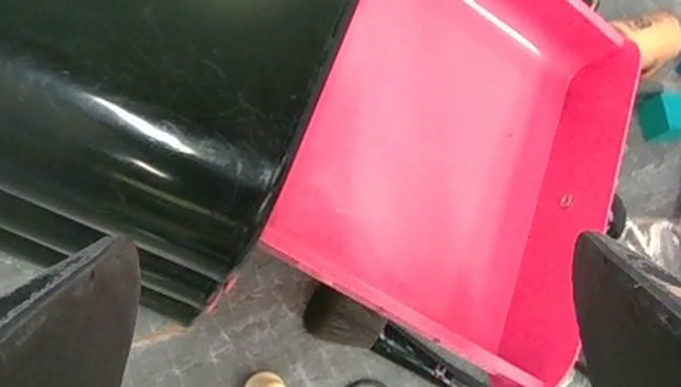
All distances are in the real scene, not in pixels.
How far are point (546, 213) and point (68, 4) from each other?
0.703ft

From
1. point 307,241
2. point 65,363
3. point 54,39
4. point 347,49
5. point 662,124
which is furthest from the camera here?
point 662,124

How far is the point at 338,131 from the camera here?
0.291m

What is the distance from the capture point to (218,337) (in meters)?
0.381

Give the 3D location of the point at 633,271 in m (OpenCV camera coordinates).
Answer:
(0.046, 0.012, 0.118)

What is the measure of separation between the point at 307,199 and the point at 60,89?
99mm

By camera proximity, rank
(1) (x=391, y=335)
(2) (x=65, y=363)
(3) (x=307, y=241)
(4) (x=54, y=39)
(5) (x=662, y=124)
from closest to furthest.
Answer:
(2) (x=65, y=363) < (4) (x=54, y=39) < (3) (x=307, y=241) < (1) (x=391, y=335) < (5) (x=662, y=124)

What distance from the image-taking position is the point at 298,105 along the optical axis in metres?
0.225

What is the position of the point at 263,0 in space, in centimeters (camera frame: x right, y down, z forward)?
(-2.4, -6.0, 23.2)

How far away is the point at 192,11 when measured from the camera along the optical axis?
0.737ft

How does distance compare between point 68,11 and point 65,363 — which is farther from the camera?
point 68,11

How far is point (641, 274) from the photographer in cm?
11.6

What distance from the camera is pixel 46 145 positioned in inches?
8.46

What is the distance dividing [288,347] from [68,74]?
0.217m

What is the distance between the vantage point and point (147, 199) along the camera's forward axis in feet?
0.725

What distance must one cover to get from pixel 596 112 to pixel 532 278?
83 millimetres

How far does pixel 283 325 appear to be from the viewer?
1.287 ft

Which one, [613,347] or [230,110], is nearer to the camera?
[613,347]

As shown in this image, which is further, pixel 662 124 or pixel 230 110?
pixel 662 124

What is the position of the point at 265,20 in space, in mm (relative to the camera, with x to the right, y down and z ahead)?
(-23, -54, 230)

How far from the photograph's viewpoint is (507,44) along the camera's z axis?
34.9cm

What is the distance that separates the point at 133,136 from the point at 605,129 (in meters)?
0.208

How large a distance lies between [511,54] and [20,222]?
222 mm
